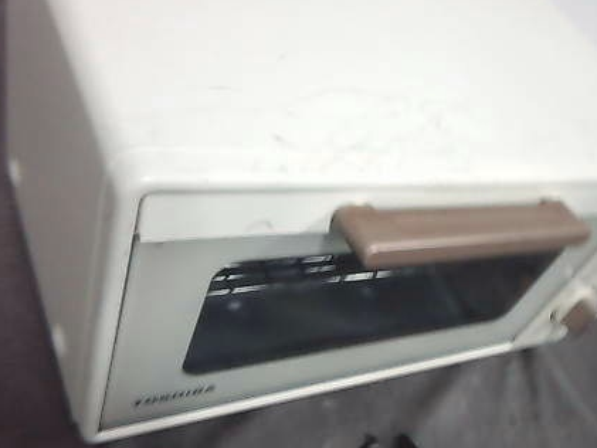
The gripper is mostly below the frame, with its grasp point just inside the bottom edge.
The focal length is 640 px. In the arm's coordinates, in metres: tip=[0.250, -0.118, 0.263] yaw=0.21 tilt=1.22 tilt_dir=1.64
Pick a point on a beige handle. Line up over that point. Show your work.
Beige handle: pixel (396, 237)
Where the gripper would land: below the picture
Error right in the picture ~ 0.018 m
Error up in the picture ~ 0.125 m
Picture right, in the arm's axes = (cos(yaw), sin(yaw)) = (cos(0.21), sin(0.21)) = (0.978, 0.208)
Picture up, in the arm's axes = (-sin(yaw), cos(yaw)) = (-0.208, 0.978)
Move = error right * picture right + error up * picture up = 0.018 * (0.978, 0.208) + 0.125 * (-0.208, 0.978) = (-0.008, 0.126) m
New position = tip + move = (0.250, -0.118) + (-0.008, 0.126) = (0.242, 0.008) m
Distance to move = sqrt((-0.008)**2 + 0.126**2) = 0.126 m
Lined up already (within 0.02 m)? 0.126 >= 0.02, so no
